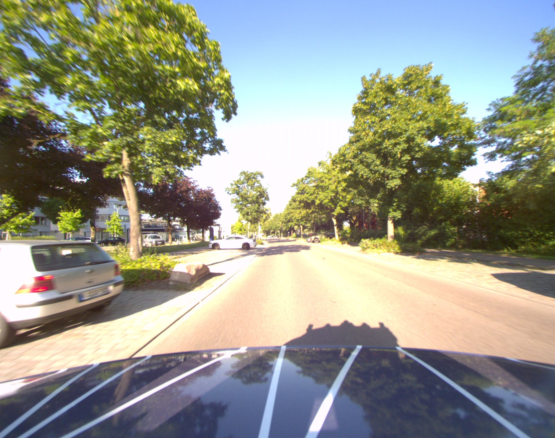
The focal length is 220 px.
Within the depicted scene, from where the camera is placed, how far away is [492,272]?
850cm

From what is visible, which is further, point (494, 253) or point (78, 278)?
point (494, 253)

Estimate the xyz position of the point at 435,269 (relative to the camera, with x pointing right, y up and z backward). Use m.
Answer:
(7.18, -2.28, -9.77)

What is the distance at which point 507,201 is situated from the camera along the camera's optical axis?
13154 mm

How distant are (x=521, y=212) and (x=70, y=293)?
1973 centimetres

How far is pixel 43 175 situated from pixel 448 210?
27.6m

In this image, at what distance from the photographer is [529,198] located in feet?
39.6

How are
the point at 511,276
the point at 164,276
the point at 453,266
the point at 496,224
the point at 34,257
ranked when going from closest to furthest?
the point at 34,257, the point at 164,276, the point at 511,276, the point at 453,266, the point at 496,224

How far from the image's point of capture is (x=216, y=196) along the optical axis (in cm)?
4477

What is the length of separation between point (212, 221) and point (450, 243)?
38.2 m

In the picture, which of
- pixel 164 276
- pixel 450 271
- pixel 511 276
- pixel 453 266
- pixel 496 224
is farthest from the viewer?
pixel 496 224

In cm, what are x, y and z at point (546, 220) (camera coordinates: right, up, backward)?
(1446, -6, -1162)

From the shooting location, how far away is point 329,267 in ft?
35.3

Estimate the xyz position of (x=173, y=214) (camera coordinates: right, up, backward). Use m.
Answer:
(-14.71, 0.57, -32.33)

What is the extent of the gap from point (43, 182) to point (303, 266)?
601 inches

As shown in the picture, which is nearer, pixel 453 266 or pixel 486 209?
pixel 453 266

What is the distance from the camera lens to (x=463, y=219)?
17055 millimetres

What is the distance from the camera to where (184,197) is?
3158 cm

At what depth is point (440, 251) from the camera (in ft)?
56.4

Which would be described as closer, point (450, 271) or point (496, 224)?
point (450, 271)

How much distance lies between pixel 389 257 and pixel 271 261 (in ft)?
26.3

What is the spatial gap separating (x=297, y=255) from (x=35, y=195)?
16.5 metres

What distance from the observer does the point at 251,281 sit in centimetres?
785
